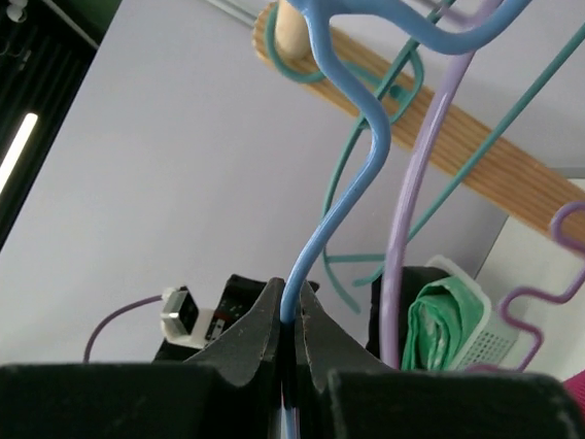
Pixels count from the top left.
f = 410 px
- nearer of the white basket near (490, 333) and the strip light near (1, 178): The white basket.
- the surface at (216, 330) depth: 19.6 inches.
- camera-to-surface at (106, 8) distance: 84.3 inches.
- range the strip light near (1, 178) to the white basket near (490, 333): 119.7 inches.
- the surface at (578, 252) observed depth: 13.5 inches.
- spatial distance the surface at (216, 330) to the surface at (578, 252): 15.4 inches.
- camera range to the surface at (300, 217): 35.2 inches.
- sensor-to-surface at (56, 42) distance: 97.6 inches.
